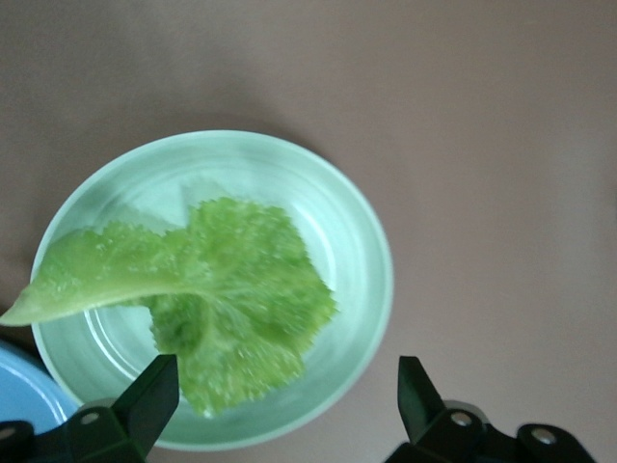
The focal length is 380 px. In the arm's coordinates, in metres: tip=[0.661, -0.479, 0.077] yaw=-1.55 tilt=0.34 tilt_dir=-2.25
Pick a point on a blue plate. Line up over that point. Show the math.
Blue plate: pixel (31, 397)
Spot straight below the gripper: (264, 305)
Error right in the picture ≈ -0.137 m
Error up in the picture ≈ -0.041 m
Picture right, in the arm's axes = (cos(yaw), sin(yaw)) = (cos(-1.55), sin(-1.55)) = (0.021, -1.000)
Picture up, in the arm's axes = (-sin(yaw), cos(yaw)) = (1.000, 0.021)
Move = error right × picture right + error up × picture up = -0.137 × (0.021, -1.000) + (-0.041) × (1.000, 0.021) = (-0.044, 0.136) m
New position = tip + move = (0.661, -0.479) + (-0.044, 0.136) = (0.617, -0.343) m
Length of the move = √((-0.044)² + 0.136²) = 0.143 m
Lined up before moving (within 0.02 m)? 0.143 ≥ 0.02, so no
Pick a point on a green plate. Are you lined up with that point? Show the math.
Green plate: pixel (94, 351)
Spot straight below the gripper: (264, 305)
Error right in the picture ≈ -0.098 m
Error up in the picture ≈ -0.015 m
Picture right, in the arm's axes = (cos(yaw), sin(yaw)) = (cos(-1.55), sin(-1.55)) = (0.021, -1.000)
Picture up, in the arm's axes = (-sin(yaw), cos(yaw)) = (1.000, 0.021)
Move = error right × picture right + error up × picture up = -0.098 × (0.021, -1.000) + (-0.015) × (1.000, 0.021) = (-0.017, 0.098) m
New position = tip + move = (0.661, -0.479) + (-0.017, 0.098) = (0.644, -0.381) m
Length of the move = √((-0.017)² + 0.098²) = 0.099 m
Lined up (within 0.02 m)? 0.099 ≥ 0.02, so no
